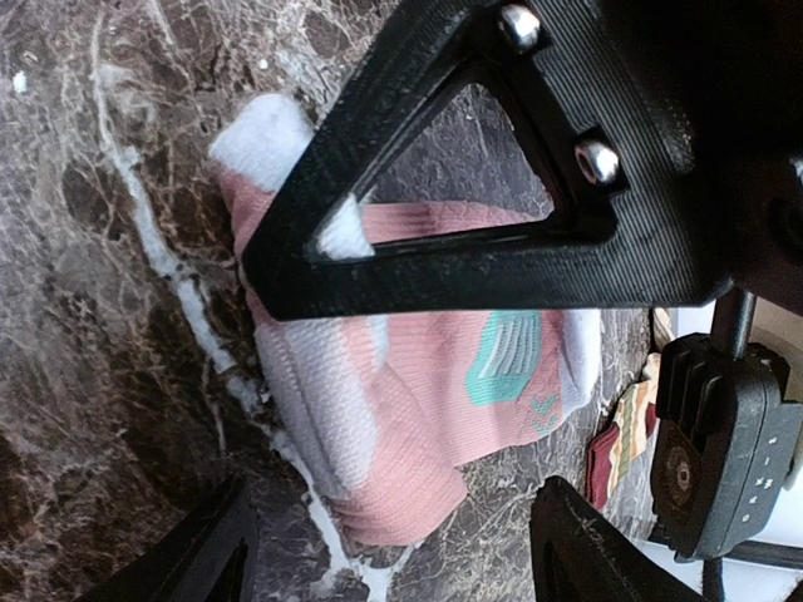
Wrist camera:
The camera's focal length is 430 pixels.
Q: What forward distance along the approach axis separates the fingertips from the pink sock? [inches] Format: JSON
A: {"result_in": 0.4}
Q: Please tell me how far I should go up or down in the tool frame to center on the pink sock. [inches] Format: JSON Positive means down.
A: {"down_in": -1.2}
